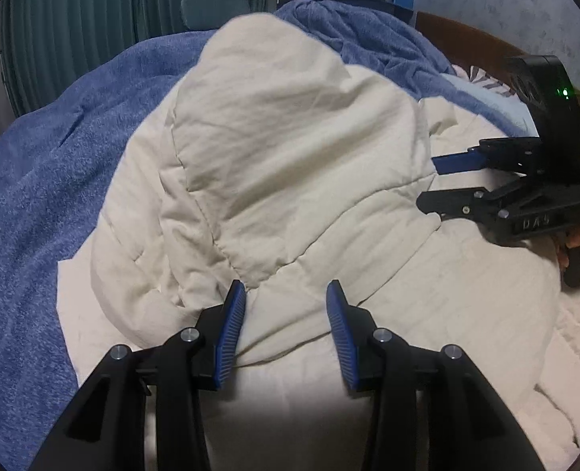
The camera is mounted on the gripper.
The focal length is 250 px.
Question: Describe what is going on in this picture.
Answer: Black grippers reach in from the bottom and right over a rumpled cream quilted fabric item lying on a blue cloth, with the right one gripping or touching it.

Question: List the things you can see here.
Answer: cream quilted fabric item, blue cloth, black grippers, striped fabric, light blue fabric, brown surface, green-grey ribbed backdrop

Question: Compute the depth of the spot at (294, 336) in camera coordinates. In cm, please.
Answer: 10.1 cm.

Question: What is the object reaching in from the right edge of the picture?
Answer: A black robot gripper

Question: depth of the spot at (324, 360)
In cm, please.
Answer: 9.4 cm.

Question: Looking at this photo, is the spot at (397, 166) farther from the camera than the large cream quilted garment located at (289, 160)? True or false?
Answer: True.

